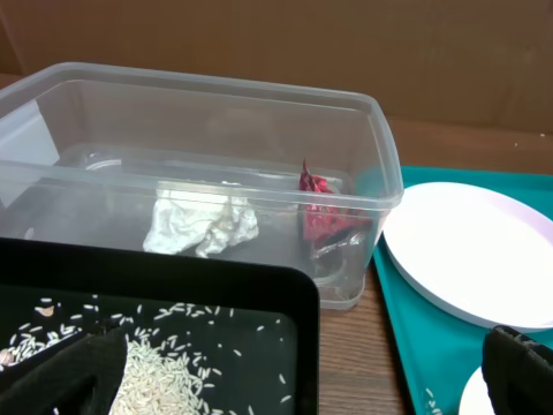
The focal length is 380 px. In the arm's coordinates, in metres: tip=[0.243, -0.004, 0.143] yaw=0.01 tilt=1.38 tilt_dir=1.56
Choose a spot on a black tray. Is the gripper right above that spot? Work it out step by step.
Black tray: pixel (27, 270)
Spot straight below the gripper: below the image
Error right in the image ~ -0.187 m
Error up in the image ~ 0.130 m
Image right, in the arm's axes = (cos(yaw), sin(yaw)) = (cos(0.01), sin(0.01)) = (1.000, 0.010)
Image up, in the arm's axes = (-sin(yaw), cos(yaw)) = (-0.010, 1.000)
Move = error right * image right + error up * image up = -0.187 * (1.000, 0.010) + 0.130 * (-0.010, 1.000) = (-0.188, 0.128) m
New position = tip + move = (0.243, -0.004) + (-0.188, 0.128) = (0.055, 0.124) m
Length of the move = sqrt((-0.188)**2 + 0.128**2) = 0.227 m
Lined up (within 0.02 m)? 0.227 >= 0.02, so no
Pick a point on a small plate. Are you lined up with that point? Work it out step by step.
Small plate: pixel (483, 254)
Spot straight below the gripper: below the image
Error right in the image ~ 0.186 m
Error up in the image ~ 0.201 m
Image right, in the arm's axes = (cos(yaw), sin(yaw)) = (cos(0.01), sin(0.01)) = (1.000, 0.010)
Image up, in the arm's axes = (-sin(yaw), cos(yaw)) = (-0.010, 1.000)
Move = error right * image right + error up * image up = 0.186 * (1.000, 0.010) + 0.201 * (-0.010, 1.000) = (0.184, 0.203) m
New position = tip + move = (0.243, -0.004) + (0.184, 0.203) = (0.427, 0.199) m
Length of the move = sqrt(0.184**2 + 0.203**2) = 0.274 m
Lined up (within 0.02 m)? 0.274 >= 0.02, so no
